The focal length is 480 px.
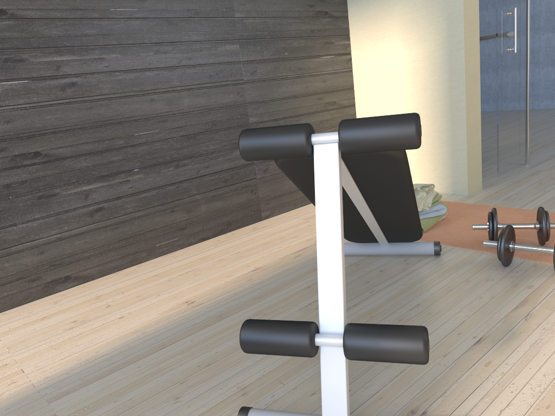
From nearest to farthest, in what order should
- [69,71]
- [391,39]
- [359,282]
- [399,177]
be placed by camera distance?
[399,177] < [359,282] < [69,71] < [391,39]

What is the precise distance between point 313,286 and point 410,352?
3.39ft

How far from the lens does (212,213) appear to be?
2.90 metres

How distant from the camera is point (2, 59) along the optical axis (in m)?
2.09

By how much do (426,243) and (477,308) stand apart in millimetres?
546

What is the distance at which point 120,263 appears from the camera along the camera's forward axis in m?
2.55

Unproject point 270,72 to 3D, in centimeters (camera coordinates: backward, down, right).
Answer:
(-308, -87, -5)

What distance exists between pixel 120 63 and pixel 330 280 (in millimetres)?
1826

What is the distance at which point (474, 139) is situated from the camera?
3.14 m

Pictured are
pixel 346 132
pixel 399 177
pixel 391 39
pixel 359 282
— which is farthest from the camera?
pixel 391 39

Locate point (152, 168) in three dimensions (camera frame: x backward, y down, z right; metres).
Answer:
(-2.61, -0.22, -0.68)

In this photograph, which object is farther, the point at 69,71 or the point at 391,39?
the point at 391,39

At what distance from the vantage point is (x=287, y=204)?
330cm

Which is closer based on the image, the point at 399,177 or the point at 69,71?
the point at 399,177

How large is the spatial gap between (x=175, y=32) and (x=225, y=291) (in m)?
1.45

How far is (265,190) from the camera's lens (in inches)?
124

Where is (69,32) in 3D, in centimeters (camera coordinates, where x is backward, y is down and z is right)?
(-226, -83, -98)

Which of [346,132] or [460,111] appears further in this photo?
[460,111]

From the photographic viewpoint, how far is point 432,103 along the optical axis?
3183 mm

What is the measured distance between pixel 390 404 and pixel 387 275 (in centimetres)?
85

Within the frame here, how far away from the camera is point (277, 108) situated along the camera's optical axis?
3150 mm

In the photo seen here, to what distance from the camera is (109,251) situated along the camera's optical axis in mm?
2502

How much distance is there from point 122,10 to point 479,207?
226 centimetres
